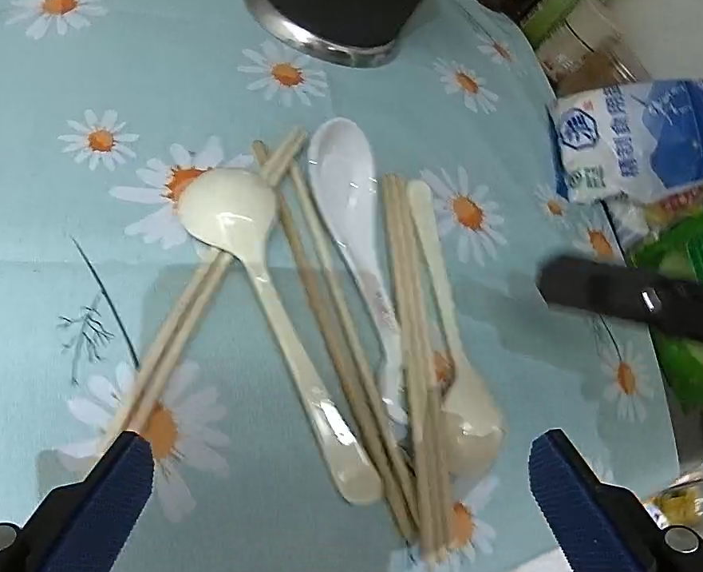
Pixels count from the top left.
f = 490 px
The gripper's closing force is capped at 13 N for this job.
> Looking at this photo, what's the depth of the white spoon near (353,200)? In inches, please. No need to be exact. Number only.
9
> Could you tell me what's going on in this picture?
Three pale spoons and several chopsticks lie loosely together on a light blue daisy-patterned tablecloth, with dark gripper fingers at the bottom corners and some packages off to the right.
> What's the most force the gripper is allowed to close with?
It may close with at most 13 N.
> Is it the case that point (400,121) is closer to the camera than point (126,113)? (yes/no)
No.
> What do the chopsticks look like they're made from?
They look like they're made of wood or bamboo.
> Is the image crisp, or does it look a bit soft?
A bit soft and blurry
